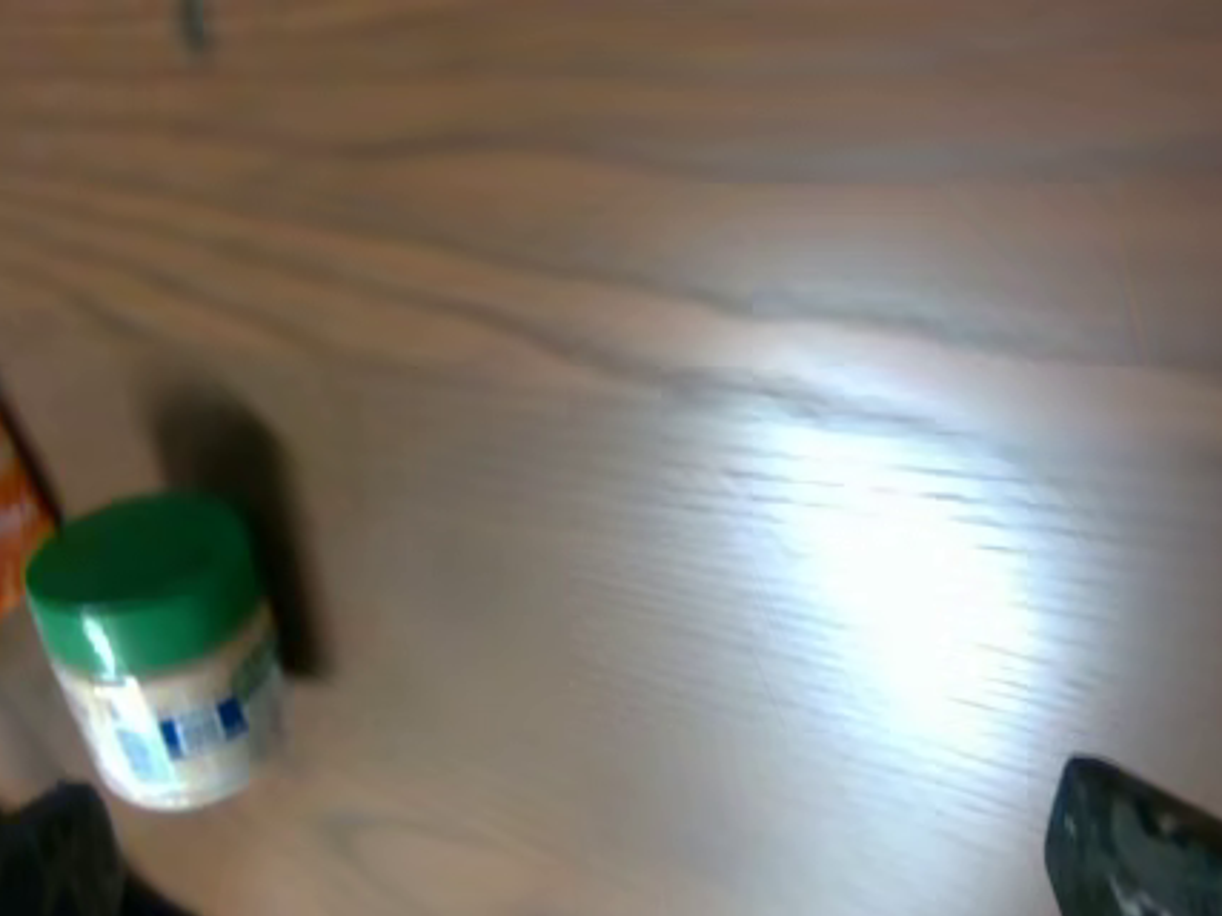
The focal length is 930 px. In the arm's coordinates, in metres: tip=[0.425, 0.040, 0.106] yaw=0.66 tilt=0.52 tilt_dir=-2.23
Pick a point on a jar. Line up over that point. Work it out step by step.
Jar: pixel (147, 599)
Spot straight below the gripper: (852, 419)
Gap right in the picture ≈ -0.176 m
Gap up in the picture ≈ -0.082 m
Picture right, in the arm's axes = (cos(yaw), sin(yaw)) = (cos(0.66), sin(0.66)) = (0.790, 0.613)
Picture up, in the arm's axes = (-sin(yaw), cos(yaw)) = (-0.613, 0.790)
Move = gap right * picture right + gap up * picture up = -0.176 * (0.790, 0.613) + (-0.082) * (-0.613, 0.790) = (-0.089, -0.173) m
New position = tip + move = (0.425, 0.040) + (-0.089, -0.173) = (0.336, -0.133) m
Distance to move = sqrt((-0.089)^2 + (-0.173)^2) = 0.195 m
Lined up before moving (within 0.02 m)? 0.195 >= 0.02, so no
